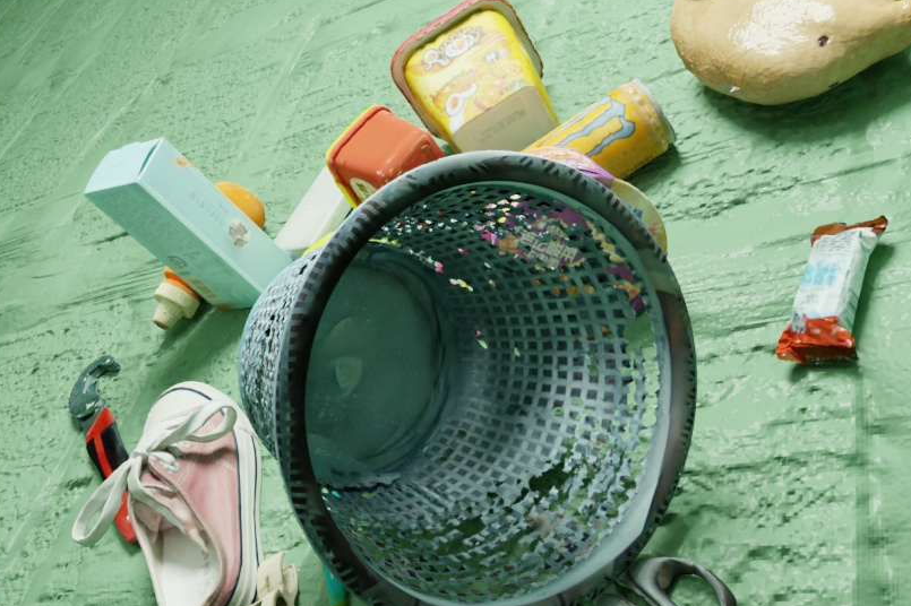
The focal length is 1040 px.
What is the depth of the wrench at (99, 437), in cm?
86.9
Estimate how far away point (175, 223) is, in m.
0.854
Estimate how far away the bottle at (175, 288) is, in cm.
96.9
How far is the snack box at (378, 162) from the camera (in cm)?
85.4
